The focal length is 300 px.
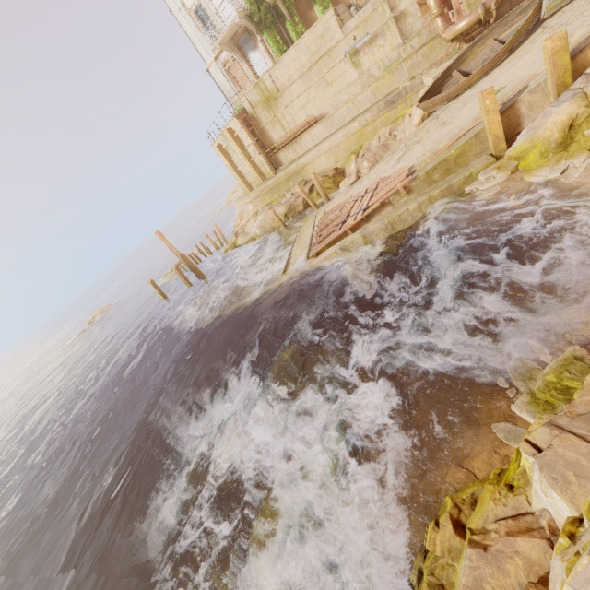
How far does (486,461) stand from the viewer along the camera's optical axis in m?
4.46

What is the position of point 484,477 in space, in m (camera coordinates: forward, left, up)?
(4.34, -2.78, -2.69)

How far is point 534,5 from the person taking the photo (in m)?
11.8

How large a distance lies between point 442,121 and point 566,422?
1355 cm

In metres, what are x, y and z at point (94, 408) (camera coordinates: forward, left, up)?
(19.95, 13.56, -7.70)

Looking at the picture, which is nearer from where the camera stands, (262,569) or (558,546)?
(558,546)

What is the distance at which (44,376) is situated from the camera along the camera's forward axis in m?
44.6

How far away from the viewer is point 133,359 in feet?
75.7

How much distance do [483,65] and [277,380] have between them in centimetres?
1523

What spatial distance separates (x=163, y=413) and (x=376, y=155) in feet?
59.7

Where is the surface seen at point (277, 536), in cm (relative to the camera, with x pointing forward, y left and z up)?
(569, 35, -465)

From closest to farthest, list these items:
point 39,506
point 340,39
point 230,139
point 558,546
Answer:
1. point 558,546
2. point 39,506
3. point 340,39
4. point 230,139

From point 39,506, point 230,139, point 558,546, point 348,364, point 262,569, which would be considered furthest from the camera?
point 230,139

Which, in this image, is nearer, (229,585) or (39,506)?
(229,585)

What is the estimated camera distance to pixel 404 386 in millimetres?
6594

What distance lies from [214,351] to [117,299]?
61458 mm

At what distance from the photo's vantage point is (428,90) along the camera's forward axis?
46.0 ft

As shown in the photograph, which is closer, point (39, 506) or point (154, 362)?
point (39, 506)

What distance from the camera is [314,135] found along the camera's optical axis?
2159 centimetres

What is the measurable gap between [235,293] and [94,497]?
36.2ft

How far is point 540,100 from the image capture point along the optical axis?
909 cm

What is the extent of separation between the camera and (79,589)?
28.6ft

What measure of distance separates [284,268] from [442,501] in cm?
1174
